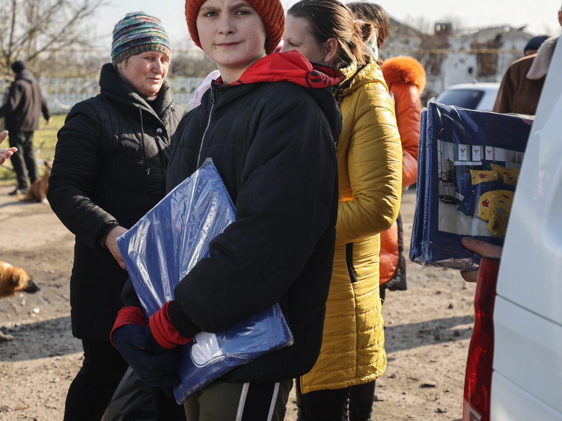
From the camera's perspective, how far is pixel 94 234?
250 centimetres

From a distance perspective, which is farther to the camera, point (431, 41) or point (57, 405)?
point (431, 41)

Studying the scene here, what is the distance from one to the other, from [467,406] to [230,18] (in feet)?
4.07

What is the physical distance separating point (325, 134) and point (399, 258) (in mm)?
1717

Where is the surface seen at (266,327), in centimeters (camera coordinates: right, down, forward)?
(-4, 29, 158)

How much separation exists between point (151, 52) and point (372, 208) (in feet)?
3.92

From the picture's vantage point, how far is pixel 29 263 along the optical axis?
621 cm

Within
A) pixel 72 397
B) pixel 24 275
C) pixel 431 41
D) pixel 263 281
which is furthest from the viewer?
pixel 431 41

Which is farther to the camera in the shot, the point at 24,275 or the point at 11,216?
the point at 11,216

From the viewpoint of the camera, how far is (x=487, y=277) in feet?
5.29

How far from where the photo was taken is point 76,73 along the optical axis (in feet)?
48.8

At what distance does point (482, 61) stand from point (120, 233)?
20482mm

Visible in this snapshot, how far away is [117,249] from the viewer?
95.1 inches

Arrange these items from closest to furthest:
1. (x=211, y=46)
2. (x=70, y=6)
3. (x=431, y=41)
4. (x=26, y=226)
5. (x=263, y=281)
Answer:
(x=263, y=281)
(x=211, y=46)
(x=26, y=226)
(x=70, y=6)
(x=431, y=41)

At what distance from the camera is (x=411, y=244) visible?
1.99 meters

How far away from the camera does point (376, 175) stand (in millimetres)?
2440

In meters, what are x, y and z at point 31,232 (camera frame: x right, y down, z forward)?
(-3.05, 0.27, 7.41)

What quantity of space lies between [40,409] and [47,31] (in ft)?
36.8

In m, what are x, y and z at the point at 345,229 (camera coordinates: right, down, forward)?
(0.24, 0.07, 2.38)

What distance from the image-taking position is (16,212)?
8.48 m

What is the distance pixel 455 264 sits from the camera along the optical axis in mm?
2042

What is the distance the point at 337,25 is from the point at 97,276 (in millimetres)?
1464

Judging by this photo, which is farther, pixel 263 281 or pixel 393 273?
pixel 393 273
